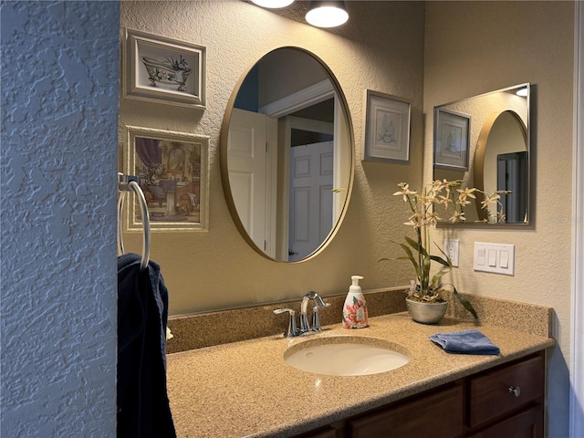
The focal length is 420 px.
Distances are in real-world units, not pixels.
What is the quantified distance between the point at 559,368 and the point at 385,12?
1.51 m

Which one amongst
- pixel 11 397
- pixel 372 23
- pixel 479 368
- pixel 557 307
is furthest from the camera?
pixel 372 23

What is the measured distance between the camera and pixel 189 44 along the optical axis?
50.7 inches

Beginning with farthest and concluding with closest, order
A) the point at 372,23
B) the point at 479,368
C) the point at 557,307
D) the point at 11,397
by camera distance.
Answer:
the point at 372,23
the point at 557,307
the point at 479,368
the point at 11,397

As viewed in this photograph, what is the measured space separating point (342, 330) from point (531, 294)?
0.69 metres

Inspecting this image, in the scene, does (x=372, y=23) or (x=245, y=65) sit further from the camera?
(x=372, y=23)

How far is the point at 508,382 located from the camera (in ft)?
4.35

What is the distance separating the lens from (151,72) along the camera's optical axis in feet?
4.05

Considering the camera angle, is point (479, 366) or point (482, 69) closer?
point (479, 366)

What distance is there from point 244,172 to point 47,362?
100 centimetres

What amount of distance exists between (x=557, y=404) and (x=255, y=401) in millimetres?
1140

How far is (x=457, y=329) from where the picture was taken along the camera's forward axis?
155cm

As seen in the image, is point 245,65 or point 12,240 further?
point 245,65

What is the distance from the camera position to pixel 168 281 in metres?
1.27

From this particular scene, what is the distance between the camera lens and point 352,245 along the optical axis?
1.69 meters

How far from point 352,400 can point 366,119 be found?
1.11 meters

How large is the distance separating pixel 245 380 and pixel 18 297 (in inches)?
27.9

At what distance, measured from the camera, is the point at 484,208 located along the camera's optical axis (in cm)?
164

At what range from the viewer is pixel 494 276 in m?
1.63

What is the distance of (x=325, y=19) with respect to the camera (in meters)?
1.51

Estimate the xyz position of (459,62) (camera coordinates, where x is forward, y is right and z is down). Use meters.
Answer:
(1.77, 0.70, -0.65)

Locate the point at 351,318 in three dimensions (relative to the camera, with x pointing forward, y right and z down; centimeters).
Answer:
(153, 21, 36)

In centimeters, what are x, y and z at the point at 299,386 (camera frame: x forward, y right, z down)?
(103, 2, 41)
